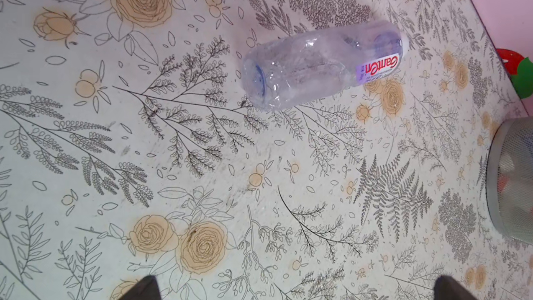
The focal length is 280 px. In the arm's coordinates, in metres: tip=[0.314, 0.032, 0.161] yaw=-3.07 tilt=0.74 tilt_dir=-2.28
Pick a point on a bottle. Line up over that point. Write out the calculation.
Bottle: pixel (301, 68)
Spot straight below the gripper: (190, 206)
Offset right in the picture ≈ 0.069 m
Offset up in the picture ≈ 0.100 m
Picture right, in the arm's axes = (cos(yaw), sin(yaw)) = (cos(-3.07), sin(-3.07)) = (-0.997, -0.072)
Picture up, in the arm's axes = (-sin(yaw), cos(yaw)) = (0.072, -0.997)
Move = offset right · picture right + offset up · picture up = 0.069 · (-0.997, -0.072) + 0.100 · (0.072, -0.997) = (-0.062, -0.105) m
New position = tip + move = (0.314, 0.032) + (-0.062, -0.105) = (0.252, -0.073) m
Length of the move = √((-0.062)² + (-0.105)²) = 0.122 m
Lined up before moving (within 0.02 m)? 0.122 ≥ 0.02, so no
